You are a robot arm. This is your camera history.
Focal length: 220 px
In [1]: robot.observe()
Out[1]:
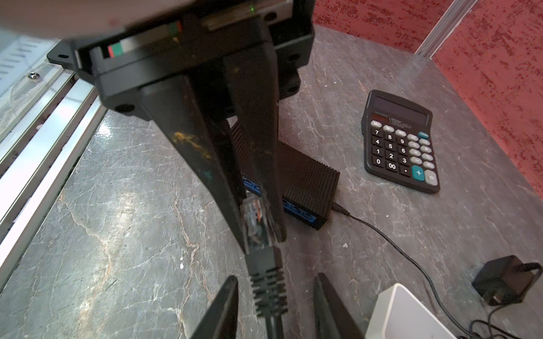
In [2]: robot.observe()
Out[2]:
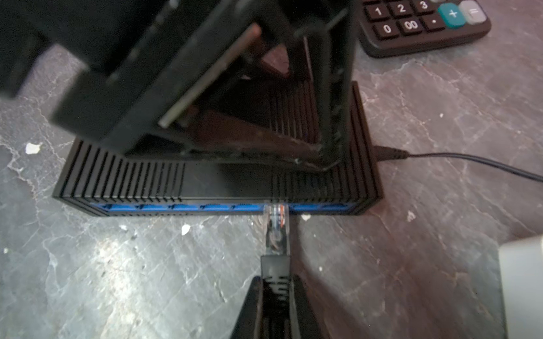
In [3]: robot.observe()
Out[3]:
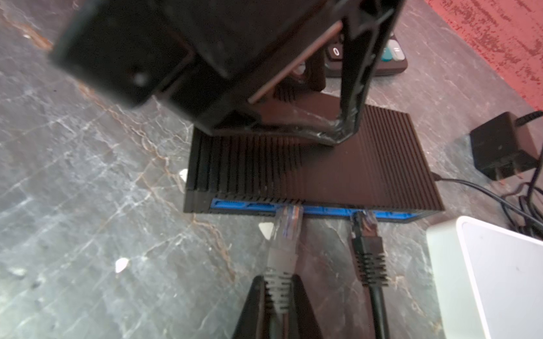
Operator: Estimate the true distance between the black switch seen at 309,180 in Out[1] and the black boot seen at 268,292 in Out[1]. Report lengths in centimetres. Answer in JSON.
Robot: {"estimate_cm": 17.6}
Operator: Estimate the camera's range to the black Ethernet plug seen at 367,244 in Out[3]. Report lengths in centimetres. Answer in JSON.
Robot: {"estimate_cm": 10.8}
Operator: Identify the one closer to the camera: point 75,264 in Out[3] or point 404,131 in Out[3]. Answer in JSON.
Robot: {"estimate": "point 75,264 in Out[3]"}
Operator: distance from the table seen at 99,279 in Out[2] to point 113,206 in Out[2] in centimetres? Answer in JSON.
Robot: {"estimate_cm": 3.2}
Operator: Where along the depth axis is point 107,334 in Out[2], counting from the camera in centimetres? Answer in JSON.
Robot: {"estimate_cm": 9.5}
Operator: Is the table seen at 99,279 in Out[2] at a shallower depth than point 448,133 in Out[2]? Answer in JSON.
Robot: {"estimate": true}
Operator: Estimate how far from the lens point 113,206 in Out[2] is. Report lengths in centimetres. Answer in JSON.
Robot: {"estimate_cm": 10.3}
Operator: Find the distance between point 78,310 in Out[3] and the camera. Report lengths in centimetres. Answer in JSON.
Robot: {"estimate_cm": 7.9}
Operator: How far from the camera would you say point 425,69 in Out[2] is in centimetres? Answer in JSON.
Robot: {"estimate_cm": 17.1}
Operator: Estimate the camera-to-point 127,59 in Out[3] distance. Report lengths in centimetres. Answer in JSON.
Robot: {"estimate_cm": 3.4}
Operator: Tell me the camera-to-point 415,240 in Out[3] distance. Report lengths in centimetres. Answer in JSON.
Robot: {"estimate_cm": 14.5}
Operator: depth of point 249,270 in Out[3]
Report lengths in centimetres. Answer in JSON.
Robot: {"estimate_cm": 10.3}
